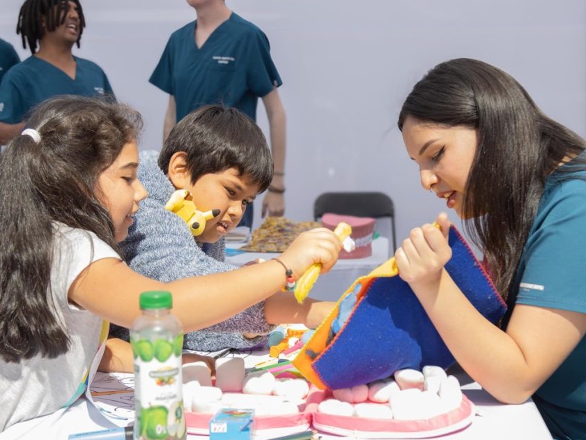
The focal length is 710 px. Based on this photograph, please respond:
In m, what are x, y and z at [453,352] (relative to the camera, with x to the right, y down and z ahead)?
(0.24, 0.20, 1.06)

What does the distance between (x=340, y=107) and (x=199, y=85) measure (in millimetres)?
1464

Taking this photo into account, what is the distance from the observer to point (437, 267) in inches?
39.5

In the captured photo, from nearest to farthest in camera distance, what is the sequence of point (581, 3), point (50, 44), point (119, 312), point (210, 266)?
1. point (119, 312)
2. point (210, 266)
3. point (50, 44)
4. point (581, 3)

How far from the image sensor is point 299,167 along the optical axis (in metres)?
4.41

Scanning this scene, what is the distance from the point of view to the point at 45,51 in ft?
10.8

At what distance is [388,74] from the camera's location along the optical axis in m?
4.34

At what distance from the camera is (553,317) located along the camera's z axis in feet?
3.39

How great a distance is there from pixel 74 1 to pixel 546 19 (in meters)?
2.63

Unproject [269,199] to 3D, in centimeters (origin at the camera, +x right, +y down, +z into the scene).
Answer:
(-11, -9, 328)

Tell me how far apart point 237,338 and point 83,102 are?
0.55m

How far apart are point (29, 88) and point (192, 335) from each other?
2.19 m

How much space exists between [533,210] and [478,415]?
0.34 meters

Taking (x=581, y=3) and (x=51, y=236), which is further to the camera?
(x=581, y=3)

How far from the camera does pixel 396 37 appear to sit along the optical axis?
4.30 meters

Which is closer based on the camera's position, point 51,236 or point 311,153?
point 51,236

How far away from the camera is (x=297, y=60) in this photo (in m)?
4.34

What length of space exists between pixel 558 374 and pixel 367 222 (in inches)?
64.0

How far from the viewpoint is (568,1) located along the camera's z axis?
408 cm

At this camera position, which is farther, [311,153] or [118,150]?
[311,153]

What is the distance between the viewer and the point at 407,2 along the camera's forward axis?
4.24m

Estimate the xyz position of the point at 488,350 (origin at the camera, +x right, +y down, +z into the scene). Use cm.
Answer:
(28, 19, 103)

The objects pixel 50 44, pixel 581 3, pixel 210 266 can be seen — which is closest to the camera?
pixel 210 266
